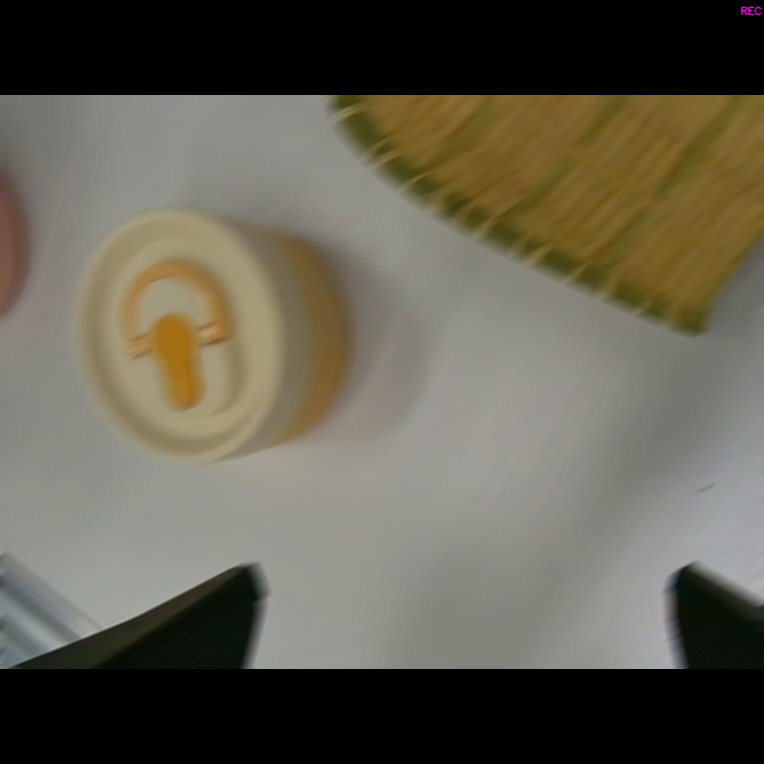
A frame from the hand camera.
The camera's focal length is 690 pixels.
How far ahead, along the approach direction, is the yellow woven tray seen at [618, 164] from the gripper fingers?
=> 20.6 centimetres
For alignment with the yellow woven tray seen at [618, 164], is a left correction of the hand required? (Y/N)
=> N
